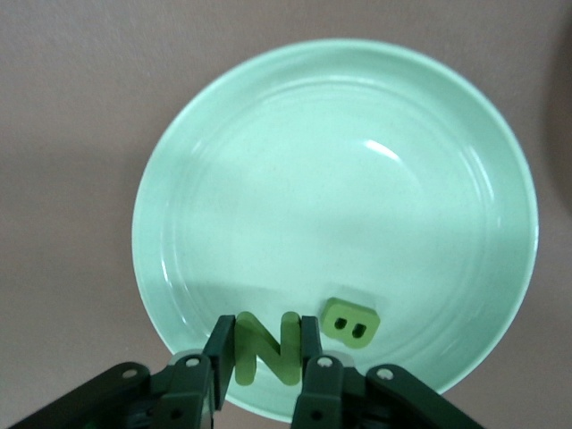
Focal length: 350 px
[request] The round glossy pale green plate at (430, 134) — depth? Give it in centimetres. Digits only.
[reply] 17.3
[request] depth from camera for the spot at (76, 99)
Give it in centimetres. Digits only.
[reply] 17.7
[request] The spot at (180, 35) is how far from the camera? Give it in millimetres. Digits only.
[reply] 170
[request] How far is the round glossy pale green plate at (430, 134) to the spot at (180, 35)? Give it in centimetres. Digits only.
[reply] 13.4
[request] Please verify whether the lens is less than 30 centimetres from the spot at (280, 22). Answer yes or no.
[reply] Yes
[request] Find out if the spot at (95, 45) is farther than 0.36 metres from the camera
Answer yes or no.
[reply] No
